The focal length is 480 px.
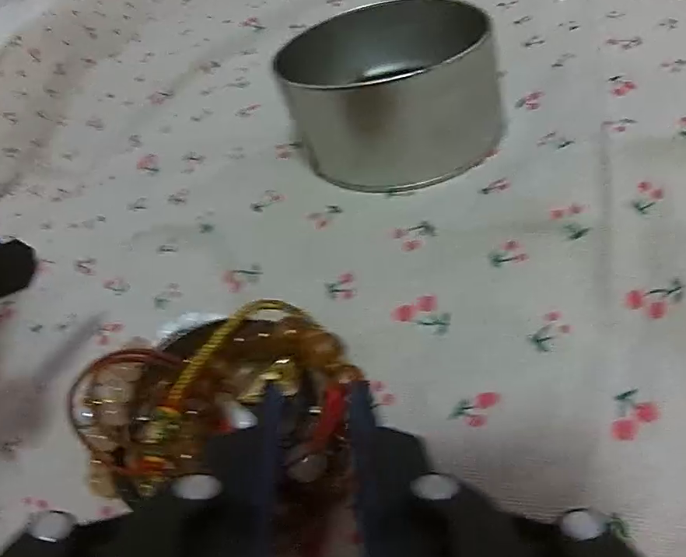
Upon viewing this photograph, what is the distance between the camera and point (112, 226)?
0.253 m

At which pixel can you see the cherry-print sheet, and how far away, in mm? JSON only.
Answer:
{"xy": [663, 225], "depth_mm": 133}

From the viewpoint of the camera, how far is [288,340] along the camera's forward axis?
0.469 ft

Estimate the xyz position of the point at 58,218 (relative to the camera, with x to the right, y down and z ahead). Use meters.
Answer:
(-0.198, -0.043, 0.291)

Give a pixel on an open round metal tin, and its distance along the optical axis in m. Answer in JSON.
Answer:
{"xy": [392, 92], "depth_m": 0.159}

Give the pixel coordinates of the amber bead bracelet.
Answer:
(322, 362)

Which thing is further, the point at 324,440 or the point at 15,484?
the point at 15,484

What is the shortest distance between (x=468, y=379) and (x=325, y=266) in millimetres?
71

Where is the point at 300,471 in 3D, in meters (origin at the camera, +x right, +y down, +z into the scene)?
(-0.010, 0.048, 0.114)

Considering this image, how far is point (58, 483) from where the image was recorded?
144mm

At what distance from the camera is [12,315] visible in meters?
0.234

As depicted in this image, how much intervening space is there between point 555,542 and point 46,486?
17.0 cm

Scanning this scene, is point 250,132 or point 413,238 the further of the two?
point 250,132

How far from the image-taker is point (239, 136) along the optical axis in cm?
25.2

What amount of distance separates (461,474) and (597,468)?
0.118 feet

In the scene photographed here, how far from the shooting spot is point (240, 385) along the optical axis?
0.142 m

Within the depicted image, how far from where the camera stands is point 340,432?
115 mm

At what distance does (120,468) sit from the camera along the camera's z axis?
126mm

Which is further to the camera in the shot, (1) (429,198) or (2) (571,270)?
(1) (429,198)

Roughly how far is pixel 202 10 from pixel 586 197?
44.0cm
